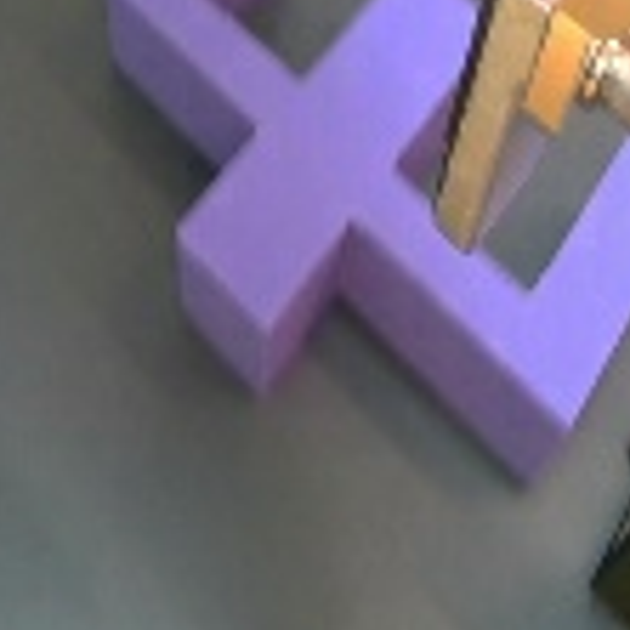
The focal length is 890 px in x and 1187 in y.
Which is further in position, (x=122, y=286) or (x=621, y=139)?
(x=621, y=139)

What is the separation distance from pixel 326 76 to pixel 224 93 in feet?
0.093

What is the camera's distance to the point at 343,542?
0.228 meters

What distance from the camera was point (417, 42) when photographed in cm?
25.0

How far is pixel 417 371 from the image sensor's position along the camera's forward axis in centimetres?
24.7

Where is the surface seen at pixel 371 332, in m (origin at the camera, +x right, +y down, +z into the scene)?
(0.015, 0.003, 0.250)

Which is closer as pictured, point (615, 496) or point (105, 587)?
point (105, 587)

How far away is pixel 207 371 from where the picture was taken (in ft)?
0.788

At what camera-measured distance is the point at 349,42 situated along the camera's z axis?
0.247 metres

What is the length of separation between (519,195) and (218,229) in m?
0.099

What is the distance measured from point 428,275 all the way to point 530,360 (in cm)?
2.8

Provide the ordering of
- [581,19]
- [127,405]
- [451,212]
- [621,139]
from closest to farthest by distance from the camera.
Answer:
[581,19]
[451,212]
[127,405]
[621,139]

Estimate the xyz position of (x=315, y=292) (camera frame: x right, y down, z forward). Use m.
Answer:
(0.000, -0.005, 0.233)

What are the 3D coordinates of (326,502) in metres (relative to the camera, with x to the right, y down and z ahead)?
(0.002, 0.035, 0.232)

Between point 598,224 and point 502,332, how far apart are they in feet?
0.122

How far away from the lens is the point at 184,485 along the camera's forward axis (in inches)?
9.00

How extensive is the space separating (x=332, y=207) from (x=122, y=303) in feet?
0.206

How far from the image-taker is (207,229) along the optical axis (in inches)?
8.69

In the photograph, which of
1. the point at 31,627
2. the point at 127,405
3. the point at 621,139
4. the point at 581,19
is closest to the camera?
the point at 581,19

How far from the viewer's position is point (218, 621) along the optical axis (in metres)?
0.218

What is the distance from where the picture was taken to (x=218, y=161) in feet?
0.852
